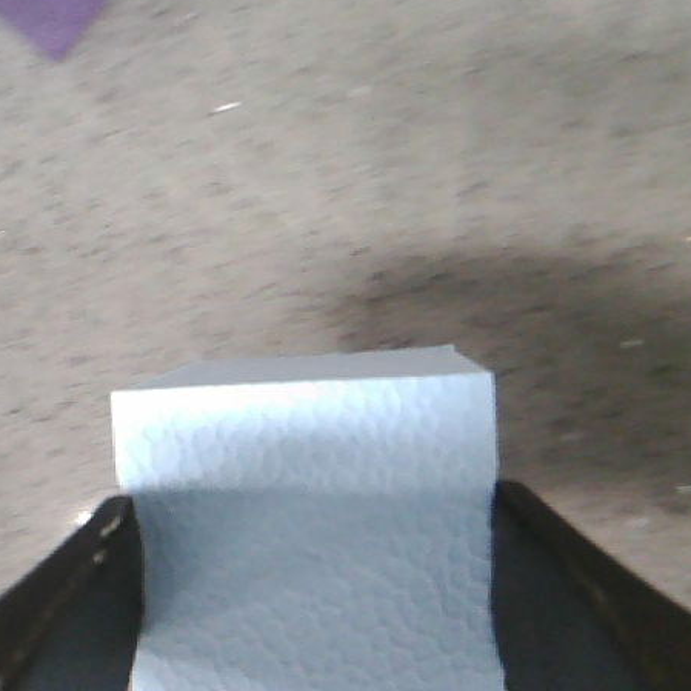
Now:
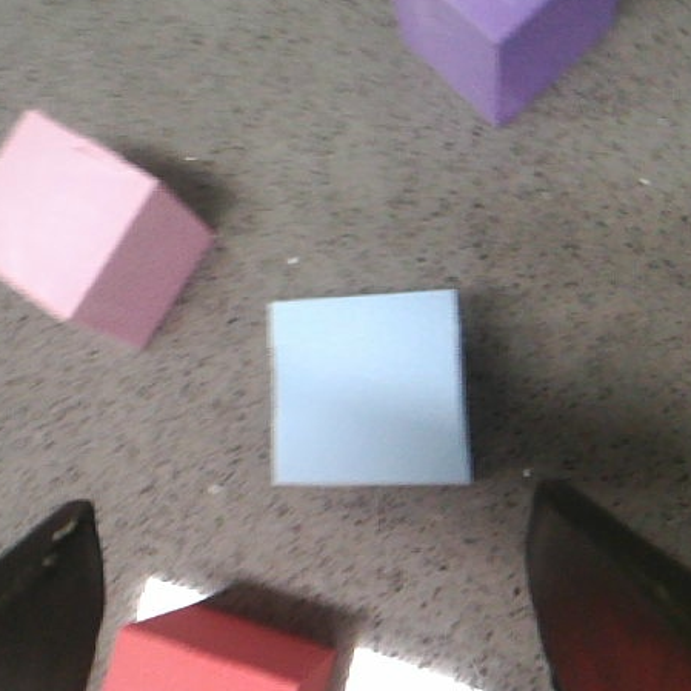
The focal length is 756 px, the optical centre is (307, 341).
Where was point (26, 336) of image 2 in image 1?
out of view
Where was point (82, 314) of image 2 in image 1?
out of view
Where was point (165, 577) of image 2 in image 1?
out of view
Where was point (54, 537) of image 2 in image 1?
on the gripper
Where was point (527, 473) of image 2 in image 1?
hidden
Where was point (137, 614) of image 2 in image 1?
out of view
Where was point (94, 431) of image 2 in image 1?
out of view
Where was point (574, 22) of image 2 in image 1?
out of view
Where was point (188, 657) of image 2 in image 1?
out of view
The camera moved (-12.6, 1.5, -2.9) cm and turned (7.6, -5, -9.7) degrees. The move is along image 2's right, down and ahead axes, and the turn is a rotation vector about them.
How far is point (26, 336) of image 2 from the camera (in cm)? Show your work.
Match in image 1: out of view, so can't triangulate
Depth by eye ≈ 33.4 cm
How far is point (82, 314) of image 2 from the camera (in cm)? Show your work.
Match in image 1: out of view, so can't triangulate
Depth by eye ≈ 26.9 cm
